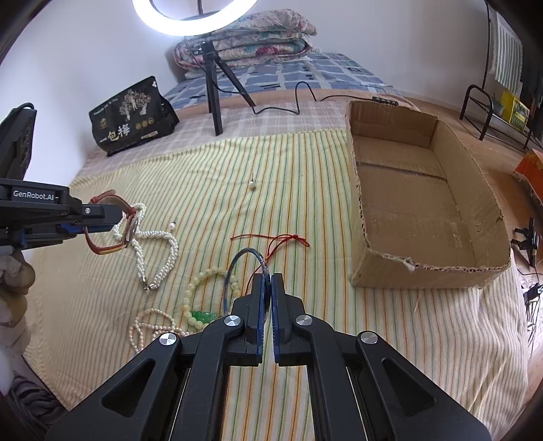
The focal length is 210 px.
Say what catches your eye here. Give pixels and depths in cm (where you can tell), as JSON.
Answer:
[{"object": "tripod", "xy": [215, 107], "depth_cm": 34.9}, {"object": "cable", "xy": [297, 100]}, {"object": "pale green bead bracelet", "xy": [204, 299]}, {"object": "open cardboard box", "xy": [414, 207], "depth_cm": 19.8}, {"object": "metal rack", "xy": [488, 105]}, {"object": "thin blue bangle", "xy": [234, 268]}]

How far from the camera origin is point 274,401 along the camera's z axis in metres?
0.12

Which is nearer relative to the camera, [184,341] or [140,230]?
[184,341]

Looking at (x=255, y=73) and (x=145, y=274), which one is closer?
(x=145, y=274)

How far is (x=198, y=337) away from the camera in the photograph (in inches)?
2.81

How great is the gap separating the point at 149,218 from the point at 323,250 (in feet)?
0.73

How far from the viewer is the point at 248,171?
275mm

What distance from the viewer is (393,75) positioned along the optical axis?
1.09 metres

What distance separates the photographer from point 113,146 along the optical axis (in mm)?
404

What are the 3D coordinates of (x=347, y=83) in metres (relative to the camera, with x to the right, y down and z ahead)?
(0.259, -0.458, 0.522)

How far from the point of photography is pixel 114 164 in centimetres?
38.3

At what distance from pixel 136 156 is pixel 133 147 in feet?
0.26

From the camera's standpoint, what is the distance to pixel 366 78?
58.8 cm

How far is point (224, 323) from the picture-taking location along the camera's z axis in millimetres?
75

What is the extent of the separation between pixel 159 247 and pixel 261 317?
18.9cm

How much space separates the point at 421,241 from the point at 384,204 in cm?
6.0

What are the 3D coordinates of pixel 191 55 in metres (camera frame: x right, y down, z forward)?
(-0.395, -0.887, 0.767)
